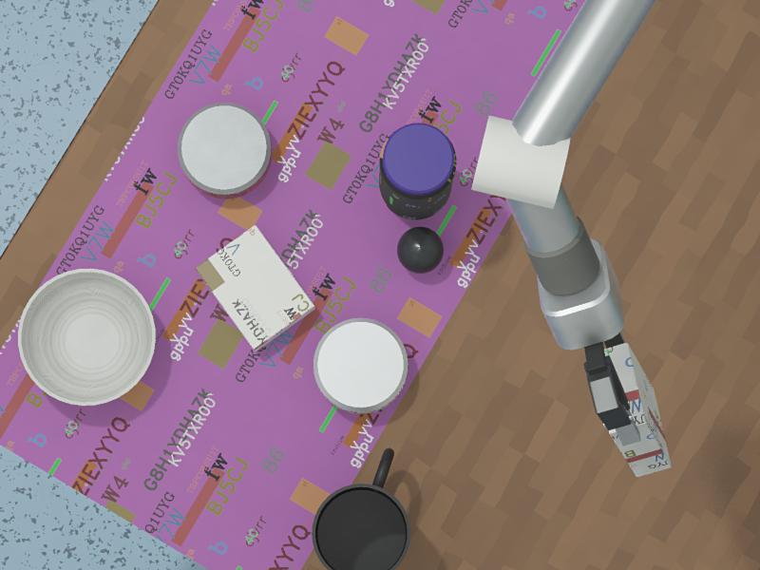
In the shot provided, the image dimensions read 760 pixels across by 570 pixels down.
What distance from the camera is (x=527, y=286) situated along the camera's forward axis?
217.9cm

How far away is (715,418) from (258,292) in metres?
0.43

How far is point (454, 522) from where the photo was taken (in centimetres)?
215.5

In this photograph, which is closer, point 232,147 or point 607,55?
point 607,55

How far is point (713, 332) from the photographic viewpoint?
2175mm

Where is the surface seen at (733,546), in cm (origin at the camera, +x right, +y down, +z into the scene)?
(32.0, 23.7, 215.4)

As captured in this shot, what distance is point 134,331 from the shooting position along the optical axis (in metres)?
2.16

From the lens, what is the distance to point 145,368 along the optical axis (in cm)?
212.5

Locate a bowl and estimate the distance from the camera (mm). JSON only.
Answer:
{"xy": [86, 336], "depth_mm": 2168}

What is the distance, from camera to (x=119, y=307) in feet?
7.11

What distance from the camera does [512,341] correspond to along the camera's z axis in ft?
7.13

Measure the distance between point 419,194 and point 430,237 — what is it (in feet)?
0.36

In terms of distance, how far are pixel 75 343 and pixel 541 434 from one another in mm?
433

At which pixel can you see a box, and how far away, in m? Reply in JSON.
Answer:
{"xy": [255, 288], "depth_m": 2.150}

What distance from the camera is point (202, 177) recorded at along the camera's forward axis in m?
2.15

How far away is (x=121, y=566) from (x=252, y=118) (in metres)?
0.94

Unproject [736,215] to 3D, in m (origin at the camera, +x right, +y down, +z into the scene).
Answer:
(0.328, -0.064, 2.188)
